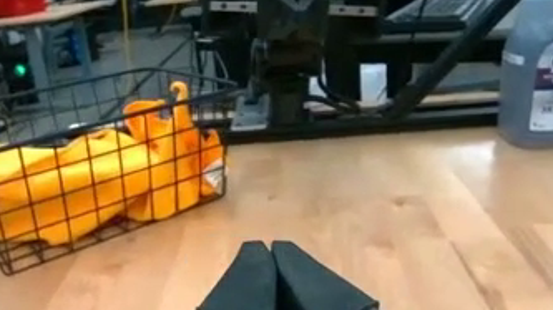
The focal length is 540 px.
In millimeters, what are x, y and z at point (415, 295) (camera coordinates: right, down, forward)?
(103, 106, 409)

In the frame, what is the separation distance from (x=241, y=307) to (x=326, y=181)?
555mm

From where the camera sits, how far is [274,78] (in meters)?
0.74

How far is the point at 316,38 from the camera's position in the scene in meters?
0.56

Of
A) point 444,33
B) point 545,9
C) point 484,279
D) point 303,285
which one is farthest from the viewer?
point 444,33

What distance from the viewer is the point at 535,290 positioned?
0.41 meters

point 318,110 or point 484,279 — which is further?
point 318,110

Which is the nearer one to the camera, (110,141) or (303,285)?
(303,285)

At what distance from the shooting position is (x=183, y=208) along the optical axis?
22.30 inches

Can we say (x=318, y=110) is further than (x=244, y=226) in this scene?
Yes

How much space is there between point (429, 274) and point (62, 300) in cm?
29.8

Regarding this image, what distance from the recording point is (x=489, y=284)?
41.9 centimetres

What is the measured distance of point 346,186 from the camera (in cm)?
61.3

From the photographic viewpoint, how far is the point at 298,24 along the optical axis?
0.54 meters

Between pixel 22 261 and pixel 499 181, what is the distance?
1.624 feet

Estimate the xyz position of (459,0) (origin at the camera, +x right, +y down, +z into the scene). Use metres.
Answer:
(0.422, -0.360, 1.327)

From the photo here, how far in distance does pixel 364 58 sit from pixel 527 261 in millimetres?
810

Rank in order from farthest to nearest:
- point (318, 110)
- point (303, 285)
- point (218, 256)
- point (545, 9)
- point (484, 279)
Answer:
point (318, 110) → point (545, 9) → point (218, 256) → point (484, 279) → point (303, 285)

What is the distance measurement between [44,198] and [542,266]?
420 mm

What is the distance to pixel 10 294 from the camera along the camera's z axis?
44.0cm

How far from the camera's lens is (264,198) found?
597 millimetres

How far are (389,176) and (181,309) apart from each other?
316mm

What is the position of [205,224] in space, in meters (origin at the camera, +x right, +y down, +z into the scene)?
(-0.074, 0.071, 0.543)
